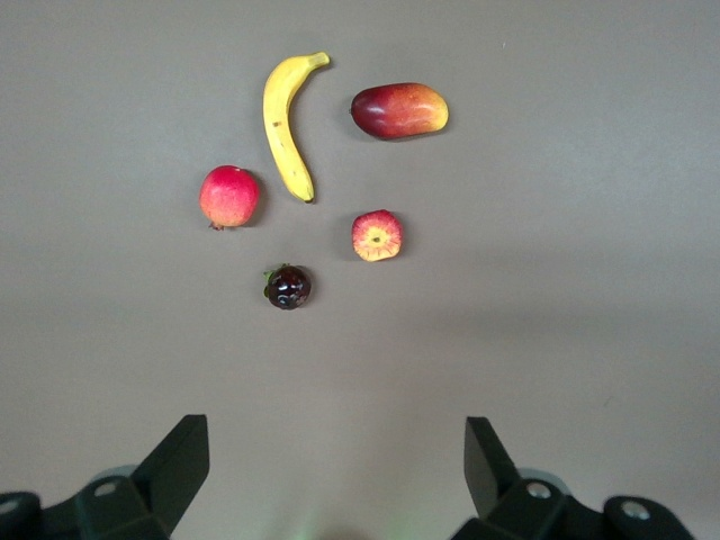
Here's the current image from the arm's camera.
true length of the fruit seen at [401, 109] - 0.12 m
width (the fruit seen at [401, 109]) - 0.06 m
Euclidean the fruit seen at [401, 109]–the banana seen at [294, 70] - 0.15 m
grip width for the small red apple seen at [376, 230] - 0.06 m
